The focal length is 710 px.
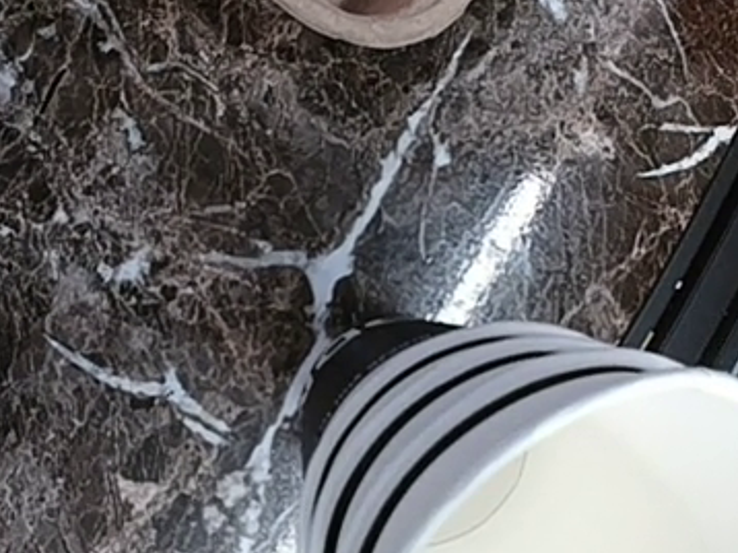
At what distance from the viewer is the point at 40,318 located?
224 millimetres

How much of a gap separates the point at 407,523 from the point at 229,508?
0.17 meters

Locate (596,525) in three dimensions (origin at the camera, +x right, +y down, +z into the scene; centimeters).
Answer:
(5.2, 5.7, 15.0)

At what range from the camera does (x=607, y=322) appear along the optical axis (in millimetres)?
267

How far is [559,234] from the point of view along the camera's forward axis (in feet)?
0.85

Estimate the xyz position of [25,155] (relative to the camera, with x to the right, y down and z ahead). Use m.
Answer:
(-0.117, -0.041, 0.220)

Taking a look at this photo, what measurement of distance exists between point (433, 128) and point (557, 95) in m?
0.05

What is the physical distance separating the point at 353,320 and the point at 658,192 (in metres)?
0.13

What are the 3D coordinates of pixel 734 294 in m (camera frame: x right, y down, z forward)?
(0.160, 0.007, 0.281)

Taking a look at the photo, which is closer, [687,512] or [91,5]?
[687,512]

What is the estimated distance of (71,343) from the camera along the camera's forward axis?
8.93 inches

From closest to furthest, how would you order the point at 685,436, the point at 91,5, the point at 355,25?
the point at 685,436 < the point at 355,25 < the point at 91,5

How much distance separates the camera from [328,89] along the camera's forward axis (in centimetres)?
24.0

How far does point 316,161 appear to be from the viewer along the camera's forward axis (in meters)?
0.24

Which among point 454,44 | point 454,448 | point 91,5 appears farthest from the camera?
point 454,44

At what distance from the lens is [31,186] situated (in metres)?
0.22

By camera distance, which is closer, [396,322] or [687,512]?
[687,512]

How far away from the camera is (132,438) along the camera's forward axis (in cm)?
23.3

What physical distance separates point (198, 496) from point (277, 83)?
0.483 ft

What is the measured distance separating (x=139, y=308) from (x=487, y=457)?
0.17 meters

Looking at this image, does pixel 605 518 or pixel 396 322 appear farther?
pixel 396 322

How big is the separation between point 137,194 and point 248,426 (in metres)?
0.09

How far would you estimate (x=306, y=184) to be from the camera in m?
0.24
